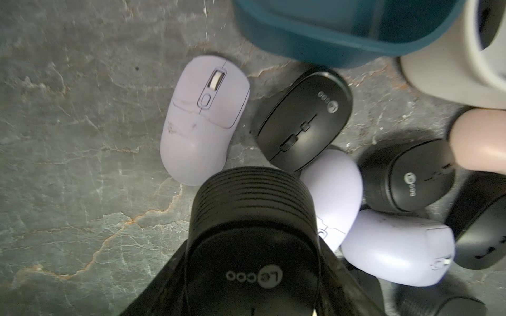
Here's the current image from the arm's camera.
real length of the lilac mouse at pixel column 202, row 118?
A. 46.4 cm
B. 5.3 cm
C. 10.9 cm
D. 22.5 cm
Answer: C
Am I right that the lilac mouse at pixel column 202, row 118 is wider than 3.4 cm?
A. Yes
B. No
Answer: A
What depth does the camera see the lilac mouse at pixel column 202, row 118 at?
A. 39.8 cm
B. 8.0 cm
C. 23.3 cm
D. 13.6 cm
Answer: D
